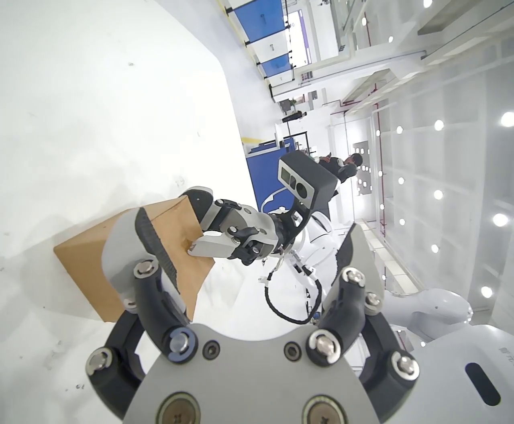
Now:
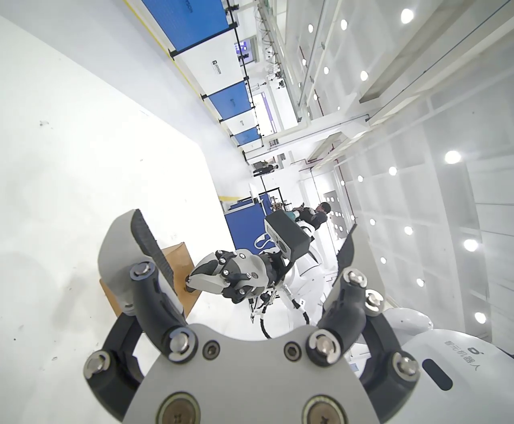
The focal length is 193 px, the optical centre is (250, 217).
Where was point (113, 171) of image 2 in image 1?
[78, 72]
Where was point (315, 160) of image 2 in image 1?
[351, 102]
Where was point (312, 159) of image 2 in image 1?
[348, 100]
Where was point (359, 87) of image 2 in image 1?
[419, 15]
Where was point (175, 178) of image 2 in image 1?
[184, 100]
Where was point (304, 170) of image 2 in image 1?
[337, 114]
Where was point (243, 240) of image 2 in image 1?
[264, 187]
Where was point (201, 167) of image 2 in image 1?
[220, 91]
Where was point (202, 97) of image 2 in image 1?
[227, 11]
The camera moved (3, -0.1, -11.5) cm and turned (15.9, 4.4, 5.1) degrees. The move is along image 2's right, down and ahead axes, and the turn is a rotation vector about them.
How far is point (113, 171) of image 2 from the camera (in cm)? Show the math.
In image 1: (78, 72)
Lens distortion: too large to triangulate
Estimated depth ≈ 30.0 cm
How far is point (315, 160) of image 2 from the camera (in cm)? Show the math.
In image 1: (351, 102)
Lens distortion: small
Without the rotation = (351, 102) rotated by (-15.9, -4.4, -5.1) degrees = (316, 162)
Disparity in y = 162 − 160 = 2 px, too small to triangulate
Estimated depth ≈ 670.0 cm
